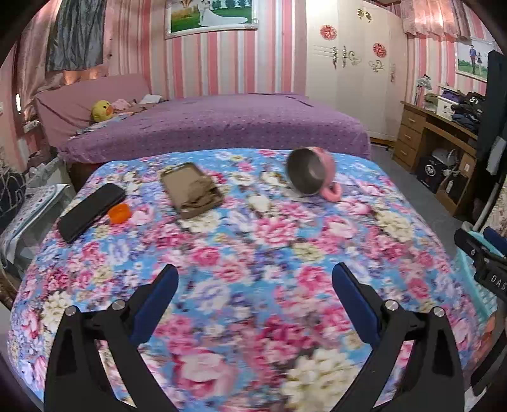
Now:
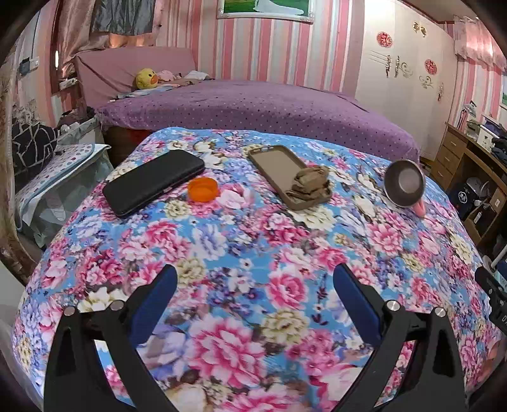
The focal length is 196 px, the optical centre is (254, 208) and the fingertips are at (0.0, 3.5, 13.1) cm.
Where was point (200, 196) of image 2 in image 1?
[117, 219]
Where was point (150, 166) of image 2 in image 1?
[88, 200]
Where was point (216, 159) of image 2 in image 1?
[135, 186]
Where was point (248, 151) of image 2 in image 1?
[161, 173]
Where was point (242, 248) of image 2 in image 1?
[138, 254]
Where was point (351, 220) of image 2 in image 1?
[237, 218]
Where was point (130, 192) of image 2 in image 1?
[73, 223]
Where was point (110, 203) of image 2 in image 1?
[61, 233]
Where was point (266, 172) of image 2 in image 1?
[169, 189]
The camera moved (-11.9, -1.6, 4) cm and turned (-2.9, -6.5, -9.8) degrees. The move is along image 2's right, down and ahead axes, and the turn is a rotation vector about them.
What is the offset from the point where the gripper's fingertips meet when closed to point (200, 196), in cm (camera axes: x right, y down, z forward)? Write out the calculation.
Match in image 1: (117, 219)
Lens distortion: too large to triangulate
Estimated depth ≈ 23.7 cm
Right of the camera = (x − centre x) × depth / focal length = (200 − 254) × 23.7 / 196 = -6.5 cm
Down from the camera = (y − centre y) × depth / focal length = (196 − 208) × 23.7 / 196 = -1.5 cm
Offset = (right, down, depth) − fingertips = (-6.5, -1.5, 23.7) − (0.0, 3.5, 13.1) = (-6.5, -5.0, 10.6) cm
If I closed now, would that point be between the fingertips? no
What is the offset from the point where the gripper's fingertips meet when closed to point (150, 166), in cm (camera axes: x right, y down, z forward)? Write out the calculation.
Match in image 1: (88, 200)
Lens distortion: too large to triangulate
Estimated depth ≈ 26.8 cm
Right of the camera ≈ -16.0 cm
Down from the camera ≈ -6.5 cm
Offset = (right, down, depth) − fingertips = (-16.0, -6.5, 26.8) − (0.0, 3.5, 13.1) = (-16.0, -10.0, 13.7) cm
If I closed now, would that point be between the fingertips? no
